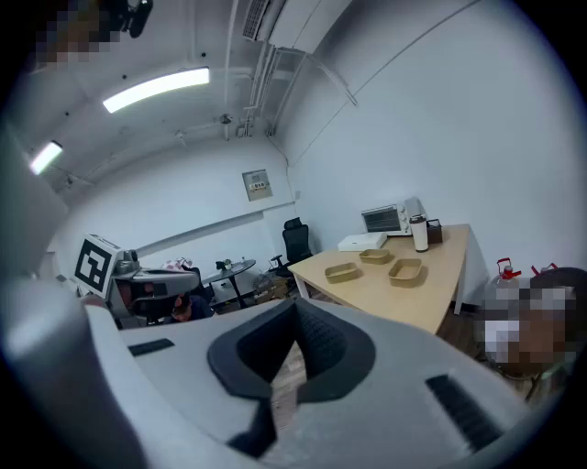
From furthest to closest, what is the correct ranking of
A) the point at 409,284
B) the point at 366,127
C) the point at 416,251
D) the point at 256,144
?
the point at 256,144 > the point at 366,127 > the point at 416,251 > the point at 409,284

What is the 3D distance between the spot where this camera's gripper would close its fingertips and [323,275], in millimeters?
713

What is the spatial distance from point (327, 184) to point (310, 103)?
1.218 meters

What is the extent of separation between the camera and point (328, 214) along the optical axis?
2.026 meters

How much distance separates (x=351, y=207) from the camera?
1585 millimetres

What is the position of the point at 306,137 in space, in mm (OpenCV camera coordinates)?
(177, -1431, 1899)

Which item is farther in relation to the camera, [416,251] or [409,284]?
[416,251]

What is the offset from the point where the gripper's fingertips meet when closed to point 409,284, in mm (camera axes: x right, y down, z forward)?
(416, 141, 288)

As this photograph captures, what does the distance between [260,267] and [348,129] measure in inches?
96.59

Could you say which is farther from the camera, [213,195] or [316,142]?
[213,195]

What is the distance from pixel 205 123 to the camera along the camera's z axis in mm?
1726

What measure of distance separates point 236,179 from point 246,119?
1.128 m

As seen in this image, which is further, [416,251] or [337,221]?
[337,221]

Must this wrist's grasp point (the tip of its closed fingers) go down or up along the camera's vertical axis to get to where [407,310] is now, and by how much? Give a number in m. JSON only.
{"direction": "down", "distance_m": 0.182}

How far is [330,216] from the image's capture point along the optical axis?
2001 millimetres

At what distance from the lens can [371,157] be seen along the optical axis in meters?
1.144

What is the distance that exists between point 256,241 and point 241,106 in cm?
235.0

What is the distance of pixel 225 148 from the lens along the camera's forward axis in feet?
7.410

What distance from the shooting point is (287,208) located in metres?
2.698

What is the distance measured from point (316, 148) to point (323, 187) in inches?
22.24

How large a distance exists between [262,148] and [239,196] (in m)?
1.127

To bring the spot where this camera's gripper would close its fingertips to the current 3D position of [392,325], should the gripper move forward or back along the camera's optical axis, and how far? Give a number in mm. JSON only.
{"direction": "back", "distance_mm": 47}

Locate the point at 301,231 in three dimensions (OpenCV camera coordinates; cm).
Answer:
(10.1, 1.3, 231.5)

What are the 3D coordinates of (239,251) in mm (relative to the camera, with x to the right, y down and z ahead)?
(-982, 372, 2340)

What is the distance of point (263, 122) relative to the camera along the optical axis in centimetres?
226.1

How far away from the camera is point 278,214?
2.622 meters

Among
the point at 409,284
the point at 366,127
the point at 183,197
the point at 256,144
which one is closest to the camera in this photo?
the point at 409,284
